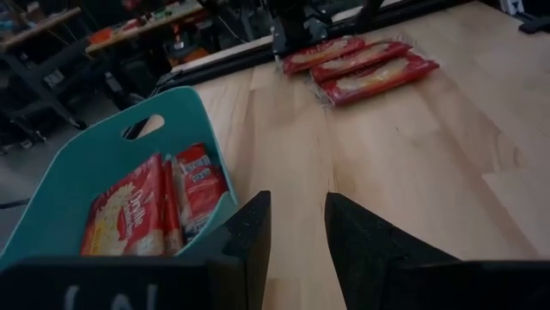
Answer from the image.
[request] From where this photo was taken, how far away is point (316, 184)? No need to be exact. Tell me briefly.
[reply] About 33 cm from the camera.
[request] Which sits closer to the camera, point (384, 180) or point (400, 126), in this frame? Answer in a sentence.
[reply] Point (384, 180) is nearer the lens.
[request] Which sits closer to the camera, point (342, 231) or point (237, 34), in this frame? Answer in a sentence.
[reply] Point (342, 231) is closer.
